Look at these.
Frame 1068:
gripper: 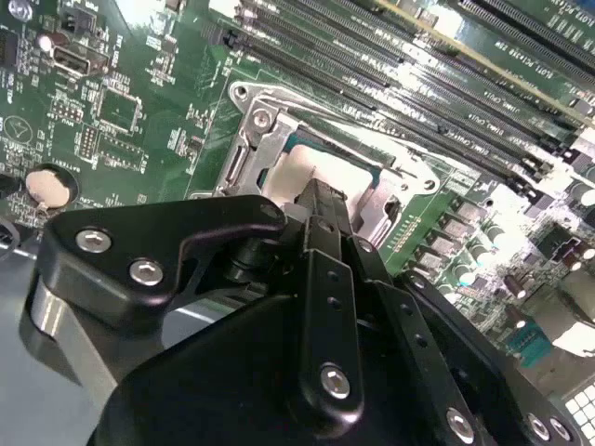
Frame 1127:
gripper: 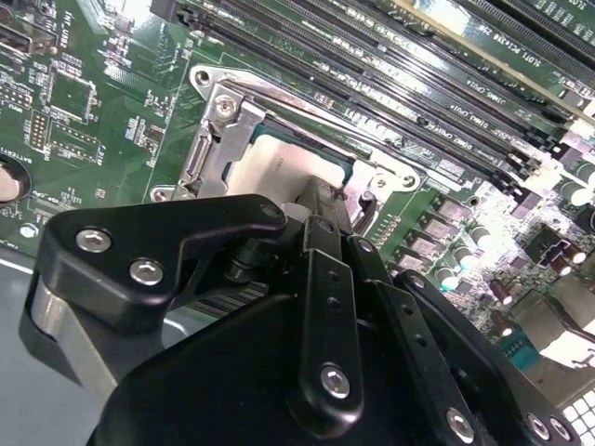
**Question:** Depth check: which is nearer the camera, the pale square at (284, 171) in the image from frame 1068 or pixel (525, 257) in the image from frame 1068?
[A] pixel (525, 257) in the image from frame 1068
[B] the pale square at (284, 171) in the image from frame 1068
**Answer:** [B]

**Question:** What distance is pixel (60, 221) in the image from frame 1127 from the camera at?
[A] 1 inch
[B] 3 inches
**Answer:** [B]

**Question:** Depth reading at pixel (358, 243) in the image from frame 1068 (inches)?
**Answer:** 5 inches

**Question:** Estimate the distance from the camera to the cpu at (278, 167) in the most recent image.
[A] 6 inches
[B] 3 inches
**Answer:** [A]

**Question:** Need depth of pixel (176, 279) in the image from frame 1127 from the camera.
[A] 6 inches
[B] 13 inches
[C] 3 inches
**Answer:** [C]

